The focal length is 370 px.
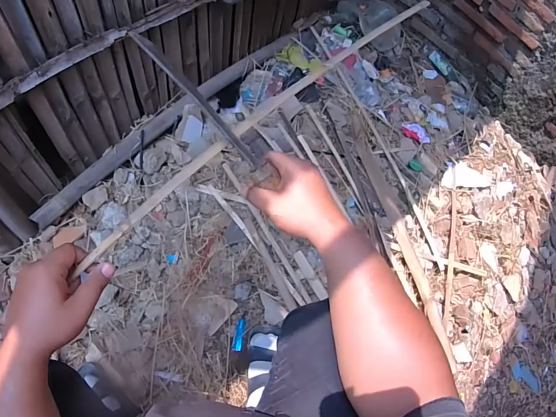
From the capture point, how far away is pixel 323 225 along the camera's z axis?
15.63 inches

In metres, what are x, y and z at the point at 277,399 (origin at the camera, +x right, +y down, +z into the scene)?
(0.008, 0.235, 0.419)

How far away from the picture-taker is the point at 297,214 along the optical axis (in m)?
0.405

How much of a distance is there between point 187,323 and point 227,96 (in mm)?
628

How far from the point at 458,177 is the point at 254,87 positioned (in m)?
0.659

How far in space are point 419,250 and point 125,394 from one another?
76.0cm

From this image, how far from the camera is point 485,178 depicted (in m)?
1.063

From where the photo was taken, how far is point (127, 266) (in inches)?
29.83

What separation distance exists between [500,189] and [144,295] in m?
1.085

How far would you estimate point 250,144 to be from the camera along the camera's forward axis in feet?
3.128

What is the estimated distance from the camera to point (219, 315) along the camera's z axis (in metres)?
0.776

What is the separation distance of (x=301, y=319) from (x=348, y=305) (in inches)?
3.63

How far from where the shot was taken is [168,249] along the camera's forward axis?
80.6cm

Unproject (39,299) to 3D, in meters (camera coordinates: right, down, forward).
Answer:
(-0.220, 0.084, 0.289)

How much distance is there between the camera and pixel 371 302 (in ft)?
1.185

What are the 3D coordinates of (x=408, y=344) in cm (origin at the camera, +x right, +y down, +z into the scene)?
(13.5, 12.9, 33.7)

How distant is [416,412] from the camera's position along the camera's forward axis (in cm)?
30.3

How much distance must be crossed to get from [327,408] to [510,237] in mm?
919
